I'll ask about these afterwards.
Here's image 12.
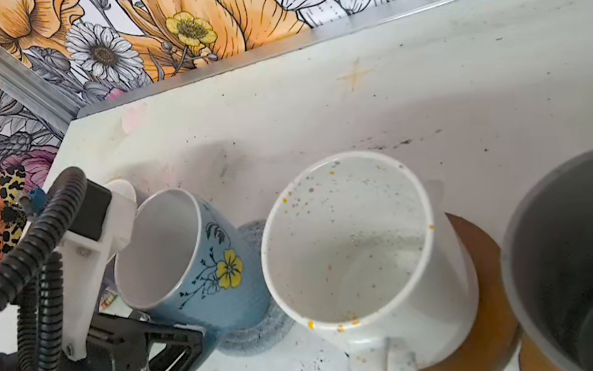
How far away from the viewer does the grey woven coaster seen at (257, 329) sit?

14.3 inches.

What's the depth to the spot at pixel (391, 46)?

17.2 inches.

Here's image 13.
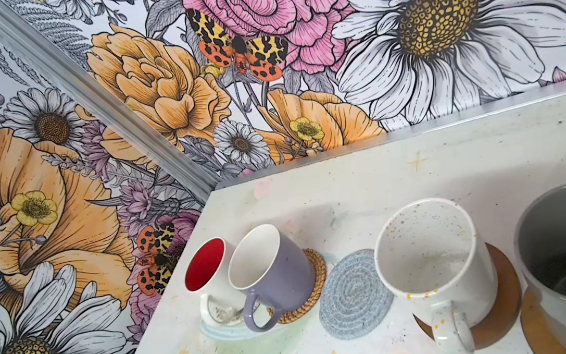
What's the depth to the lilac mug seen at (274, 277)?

16.6 inches.

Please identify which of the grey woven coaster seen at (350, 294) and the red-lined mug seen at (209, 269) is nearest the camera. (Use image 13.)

The grey woven coaster.

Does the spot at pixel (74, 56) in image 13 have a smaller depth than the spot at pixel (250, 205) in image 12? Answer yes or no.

No.

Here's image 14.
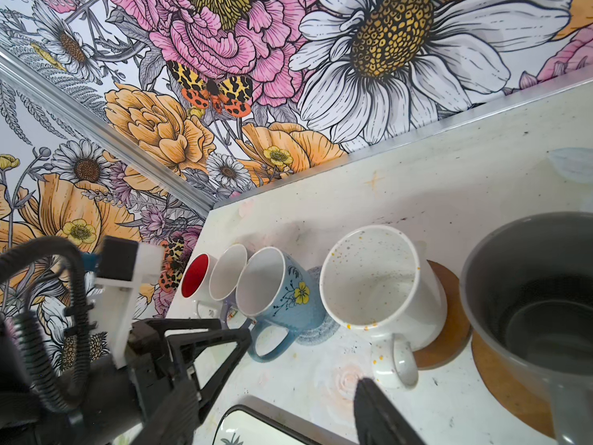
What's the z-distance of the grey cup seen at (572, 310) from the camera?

8.4 inches.

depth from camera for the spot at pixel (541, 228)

6.4 inches.

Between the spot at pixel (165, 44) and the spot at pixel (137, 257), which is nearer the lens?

The spot at pixel (137, 257).

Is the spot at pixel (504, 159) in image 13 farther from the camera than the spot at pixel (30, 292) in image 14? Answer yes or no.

No.

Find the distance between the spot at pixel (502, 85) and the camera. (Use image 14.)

15.0 inches.

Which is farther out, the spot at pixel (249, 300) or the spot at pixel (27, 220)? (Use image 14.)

The spot at pixel (27, 220).

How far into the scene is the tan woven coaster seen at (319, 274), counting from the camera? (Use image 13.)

18.8 inches.

